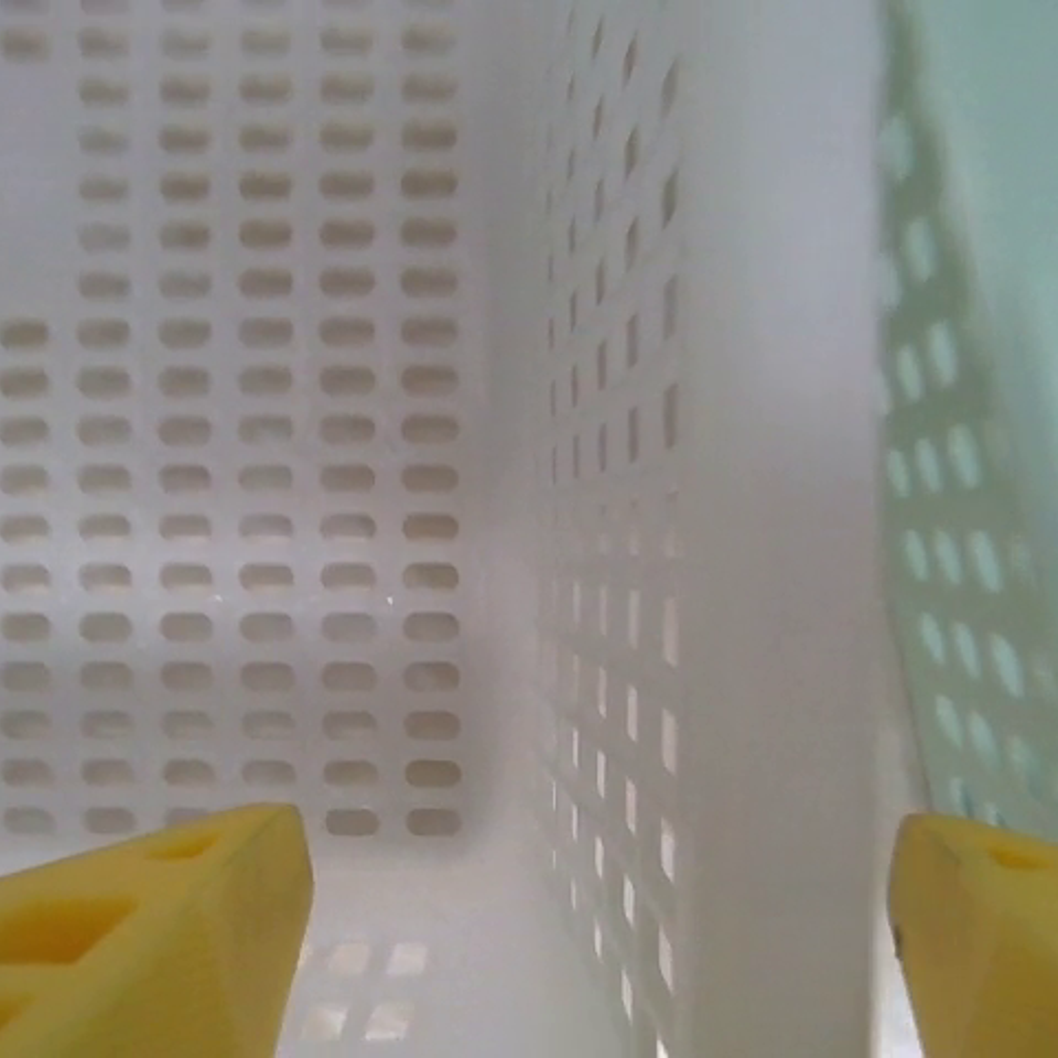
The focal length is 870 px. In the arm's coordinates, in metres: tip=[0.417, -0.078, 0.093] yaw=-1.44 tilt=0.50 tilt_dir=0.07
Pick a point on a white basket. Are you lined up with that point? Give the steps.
White basket: at (391, 439)
Spot straight below the gripper: (587, 728)
Error right in the picture ≈ -0.038 m
Error up in the picture ≈ 0.055 m
Picture right, in the arm's axes = (cos(yaw), sin(yaw)) = (cos(-1.44), sin(-1.44)) = (0.130, -0.991)
Picture up, in the arm's axes = (-sin(yaw), cos(yaw)) = (0.991, 0.130)
Move = error right * picture right + error up * picture up = -0.038 * (0.130, -0.991) + 0.055 * (0.991, 0.130) = (0.050, 0.045) m
New position = tip + move = (0.417, -0.078) + (0.050, 0.045) = (0.467, -0.033) m
Length of the move = sqrt(0.050^2 + 0.045^2) = 0.067 m
Lined up (within 0.02 m)? 0.067 >= 0.02, so no
